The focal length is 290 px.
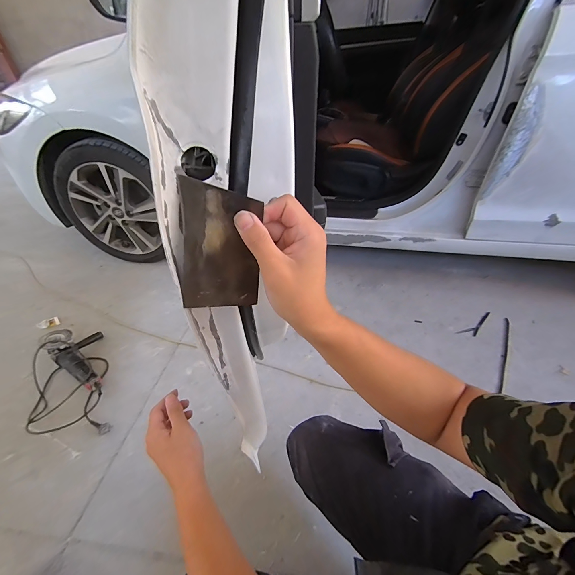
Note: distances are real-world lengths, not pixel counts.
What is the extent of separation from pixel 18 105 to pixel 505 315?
220.0 centimetres

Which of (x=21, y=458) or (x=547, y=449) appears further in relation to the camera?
(x=21, y=458)

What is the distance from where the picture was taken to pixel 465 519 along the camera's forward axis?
18.15 inches

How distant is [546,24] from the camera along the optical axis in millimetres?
831

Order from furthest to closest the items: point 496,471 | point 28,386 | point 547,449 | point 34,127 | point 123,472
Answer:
point 34,127 → point 28,386 → point 123,472 → point 496,471 → point 547,449

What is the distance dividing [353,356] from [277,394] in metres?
0.758

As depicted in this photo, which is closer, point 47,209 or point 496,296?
point 496,296

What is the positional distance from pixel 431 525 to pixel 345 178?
1.217m

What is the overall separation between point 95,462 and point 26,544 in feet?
0.628

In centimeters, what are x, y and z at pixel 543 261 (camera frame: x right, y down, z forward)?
(112.8, -11.6, 128.8)

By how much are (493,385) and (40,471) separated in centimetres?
142.6

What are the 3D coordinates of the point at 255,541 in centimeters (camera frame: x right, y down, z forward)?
(-7.8, 61.5, 70.7)

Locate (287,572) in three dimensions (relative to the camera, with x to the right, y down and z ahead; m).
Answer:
(0.000, 0.648, 0.664)

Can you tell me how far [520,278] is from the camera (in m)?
1.345

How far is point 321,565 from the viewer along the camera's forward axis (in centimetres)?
67.5

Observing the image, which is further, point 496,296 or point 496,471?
point 496,296

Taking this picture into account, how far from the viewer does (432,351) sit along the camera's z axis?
113.0 cm

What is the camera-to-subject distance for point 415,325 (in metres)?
1.218

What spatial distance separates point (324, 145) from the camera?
1251 mm

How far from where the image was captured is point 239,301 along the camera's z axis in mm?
305

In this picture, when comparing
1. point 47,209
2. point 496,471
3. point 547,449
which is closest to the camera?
point 547,449

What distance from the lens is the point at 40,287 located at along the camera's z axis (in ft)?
4.495

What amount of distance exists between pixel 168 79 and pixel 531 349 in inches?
57.02
